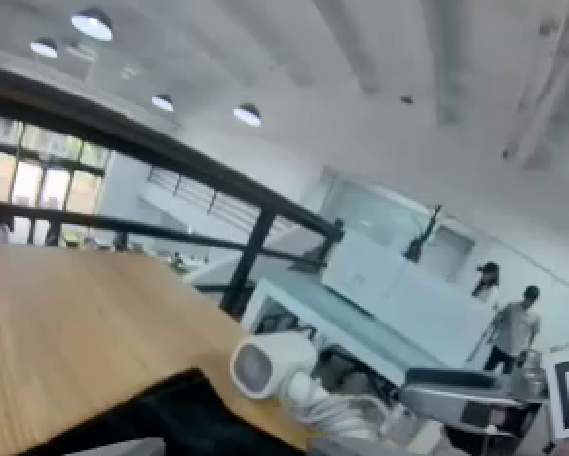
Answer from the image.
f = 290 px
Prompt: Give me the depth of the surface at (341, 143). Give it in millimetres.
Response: 5822 millimetres

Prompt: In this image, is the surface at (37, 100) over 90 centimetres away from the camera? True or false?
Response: false

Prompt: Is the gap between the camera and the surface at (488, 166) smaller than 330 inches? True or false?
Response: true

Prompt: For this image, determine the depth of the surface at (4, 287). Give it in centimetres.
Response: 25.8 centimetres

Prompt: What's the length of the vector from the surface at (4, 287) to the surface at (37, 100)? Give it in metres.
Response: 0.333 metres

